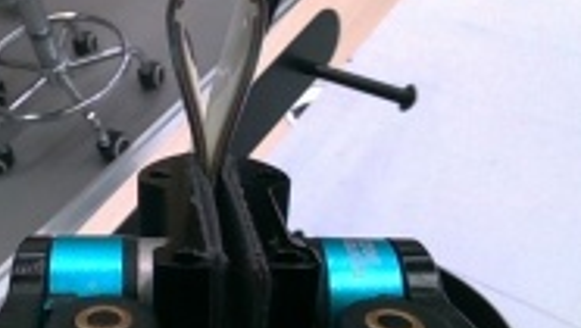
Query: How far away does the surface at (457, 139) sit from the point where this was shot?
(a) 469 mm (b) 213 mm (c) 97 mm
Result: (a) 469 mm
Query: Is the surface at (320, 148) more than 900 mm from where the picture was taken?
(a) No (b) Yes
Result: (a) No
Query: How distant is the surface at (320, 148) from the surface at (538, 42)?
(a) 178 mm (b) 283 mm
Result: (a) 178 mm
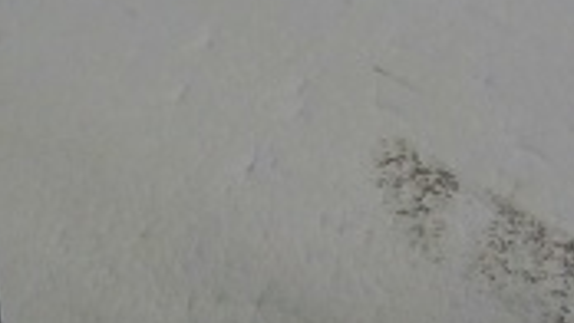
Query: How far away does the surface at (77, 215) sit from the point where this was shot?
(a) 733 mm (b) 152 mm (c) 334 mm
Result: (b) 152 mm
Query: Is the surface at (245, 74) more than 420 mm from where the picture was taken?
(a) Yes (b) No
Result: (b) No
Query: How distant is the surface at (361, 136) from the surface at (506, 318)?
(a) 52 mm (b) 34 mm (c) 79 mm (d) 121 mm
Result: (a) 52 mm
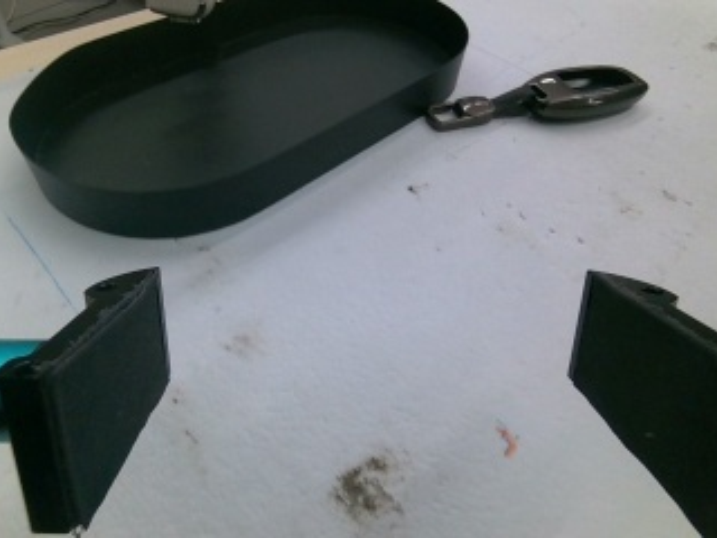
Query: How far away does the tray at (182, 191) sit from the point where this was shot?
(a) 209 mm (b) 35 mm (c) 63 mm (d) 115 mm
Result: (a) 209 mm
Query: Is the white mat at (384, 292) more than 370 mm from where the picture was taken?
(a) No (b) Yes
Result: (a) No
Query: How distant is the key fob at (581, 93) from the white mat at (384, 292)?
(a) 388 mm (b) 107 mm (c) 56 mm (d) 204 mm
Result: (d) 204 mm
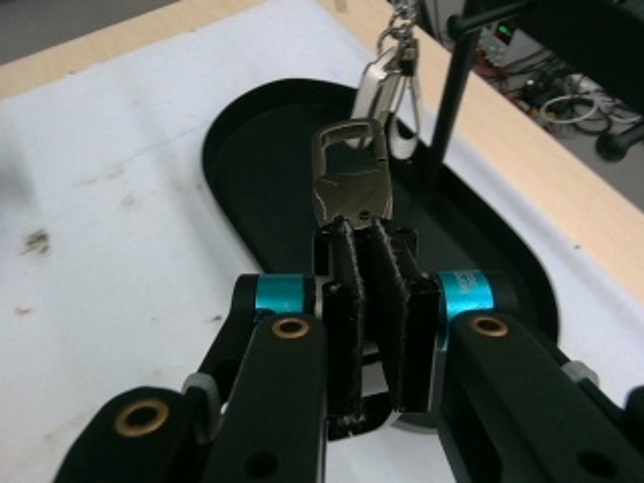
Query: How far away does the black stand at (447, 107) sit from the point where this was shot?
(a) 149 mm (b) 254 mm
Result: (b) 254 mm
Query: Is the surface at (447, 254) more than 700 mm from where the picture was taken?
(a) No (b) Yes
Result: (a) No
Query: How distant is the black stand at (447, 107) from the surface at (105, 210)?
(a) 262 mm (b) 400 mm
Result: (a) 262 mm
